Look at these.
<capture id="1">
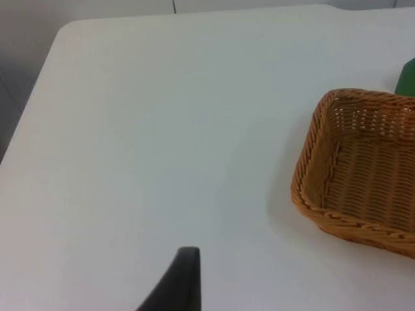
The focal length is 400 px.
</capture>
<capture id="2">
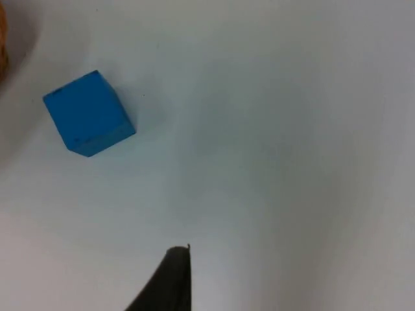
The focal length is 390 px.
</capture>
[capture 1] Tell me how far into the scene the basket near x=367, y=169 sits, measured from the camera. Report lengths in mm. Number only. 476
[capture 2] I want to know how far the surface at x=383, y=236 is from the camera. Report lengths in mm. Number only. 341
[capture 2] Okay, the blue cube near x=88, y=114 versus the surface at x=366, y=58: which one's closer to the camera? blue cube near x=88, y=114
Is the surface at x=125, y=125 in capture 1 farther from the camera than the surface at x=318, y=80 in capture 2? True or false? true
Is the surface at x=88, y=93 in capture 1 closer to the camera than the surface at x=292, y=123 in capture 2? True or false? false
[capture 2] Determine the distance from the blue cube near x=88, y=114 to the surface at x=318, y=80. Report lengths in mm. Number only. 203
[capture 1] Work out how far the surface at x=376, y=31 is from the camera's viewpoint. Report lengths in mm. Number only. 668
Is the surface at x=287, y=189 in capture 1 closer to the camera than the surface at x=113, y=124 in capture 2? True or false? false
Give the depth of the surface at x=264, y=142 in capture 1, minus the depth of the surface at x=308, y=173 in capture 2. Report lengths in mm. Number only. 178
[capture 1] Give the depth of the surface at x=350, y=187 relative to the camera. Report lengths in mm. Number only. 461
